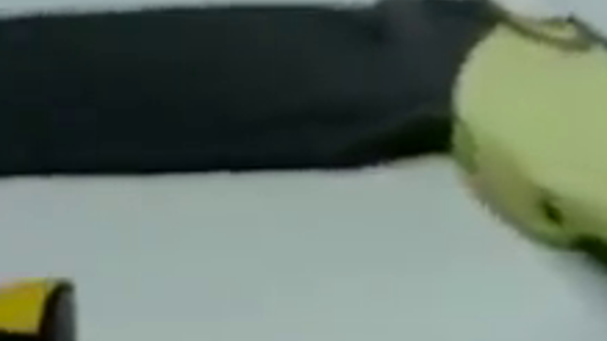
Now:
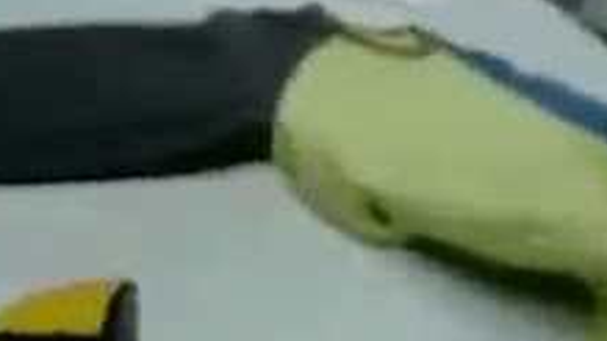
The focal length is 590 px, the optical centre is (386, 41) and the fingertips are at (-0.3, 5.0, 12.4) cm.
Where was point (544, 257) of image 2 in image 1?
out of view
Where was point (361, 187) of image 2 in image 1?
[536, 185]
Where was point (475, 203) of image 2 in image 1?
out of view
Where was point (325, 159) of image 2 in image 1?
[503, 154]
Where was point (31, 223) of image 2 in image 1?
[204, 213]
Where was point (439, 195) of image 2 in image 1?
[603, 197]
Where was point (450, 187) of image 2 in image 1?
out of view
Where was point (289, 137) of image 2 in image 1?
[469, 130]
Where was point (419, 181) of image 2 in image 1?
[585, 181]
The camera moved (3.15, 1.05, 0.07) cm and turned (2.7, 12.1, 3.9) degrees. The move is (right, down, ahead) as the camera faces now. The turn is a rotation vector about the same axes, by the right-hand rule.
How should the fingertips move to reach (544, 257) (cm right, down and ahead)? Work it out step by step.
In image 1: out of view, so can't triangulate
Depth by eye: about 27.1 cm
Right of the camera: about 7.8 cm
Down from the camera: about 10.7 cm
Offset = (right, down, depth) - fingertips = (7.8, 10.7, 27.1) - (-0.3, 5.0, 12.4) = (8.1, 5.7, 14.7) cm
Is that point where the fingertips would close? no
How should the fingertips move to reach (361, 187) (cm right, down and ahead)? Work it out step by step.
In image 1: (536, 185)
Lens distortion: too large to triangulate
Depth by eye: about 29.1 cm
Right of the camera: about -1.3 cm
Down from the camera: about 7.4 cm
Offset = (right, down, depth) - fingertips = (-1.3, 7.4, 29.1) - (-0.3, 5.0, 12.4) = (-1.0, 2.4, 16.7) cm
Is that point where the fingertips would close? no
